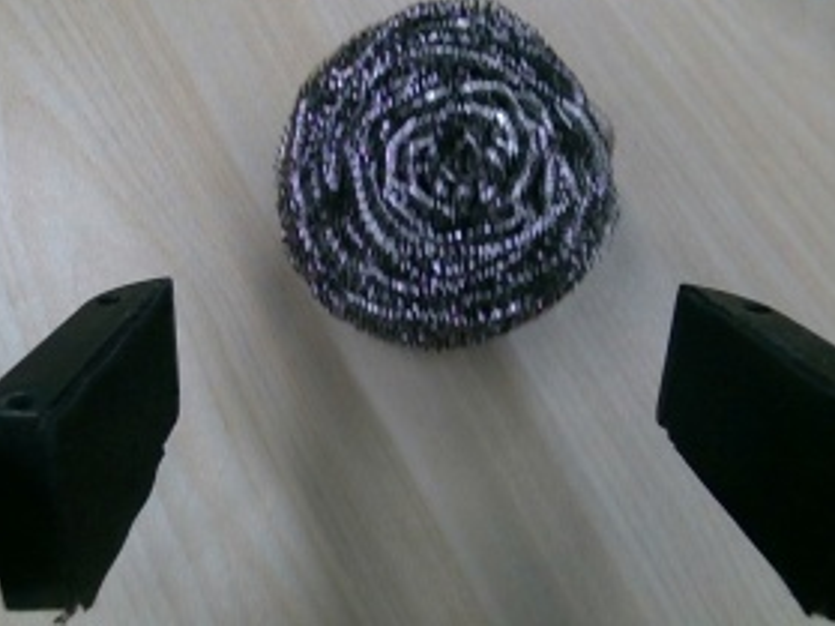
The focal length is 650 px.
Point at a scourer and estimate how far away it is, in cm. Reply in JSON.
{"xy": [447, 169], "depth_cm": 10.3}
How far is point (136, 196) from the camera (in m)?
0.14
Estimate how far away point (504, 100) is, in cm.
10.5
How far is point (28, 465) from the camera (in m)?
0.06
